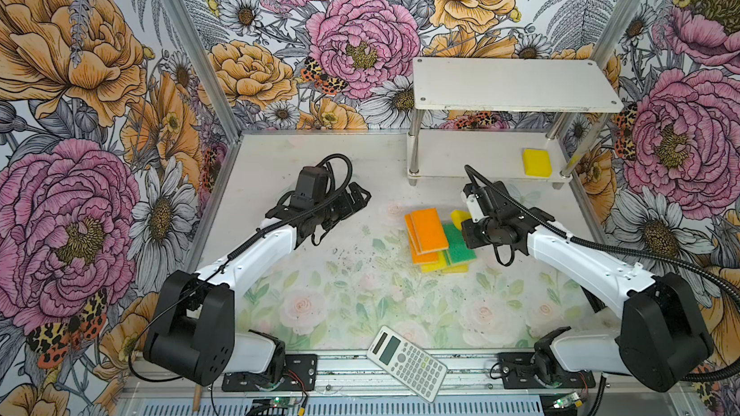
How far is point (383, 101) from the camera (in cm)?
119.1
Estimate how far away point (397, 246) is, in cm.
95.3
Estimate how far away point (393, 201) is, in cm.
105.7
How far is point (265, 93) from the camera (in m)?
1.17
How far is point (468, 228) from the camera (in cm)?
79.1
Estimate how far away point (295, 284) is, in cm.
88.2
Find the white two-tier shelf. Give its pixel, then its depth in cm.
(438, 153), 108.2 cm
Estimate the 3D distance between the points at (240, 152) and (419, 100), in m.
0.70
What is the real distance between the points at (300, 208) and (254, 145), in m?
0.63
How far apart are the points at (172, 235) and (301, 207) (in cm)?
47.6
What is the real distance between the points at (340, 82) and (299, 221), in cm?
63.2
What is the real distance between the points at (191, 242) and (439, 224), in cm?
73.0
